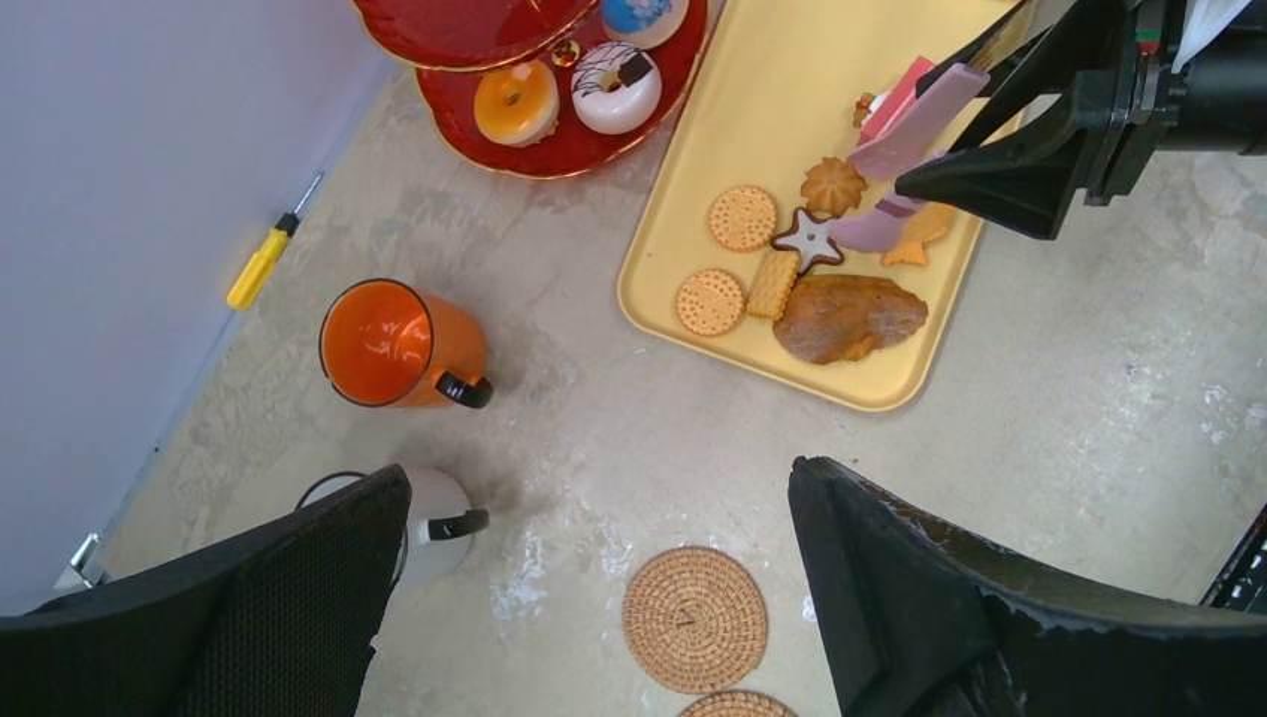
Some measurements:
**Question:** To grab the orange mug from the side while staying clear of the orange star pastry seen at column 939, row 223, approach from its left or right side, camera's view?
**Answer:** Left.

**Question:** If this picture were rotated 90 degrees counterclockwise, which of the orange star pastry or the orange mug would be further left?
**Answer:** The orange star pastry.

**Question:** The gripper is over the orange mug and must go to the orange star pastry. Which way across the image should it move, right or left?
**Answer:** Right.

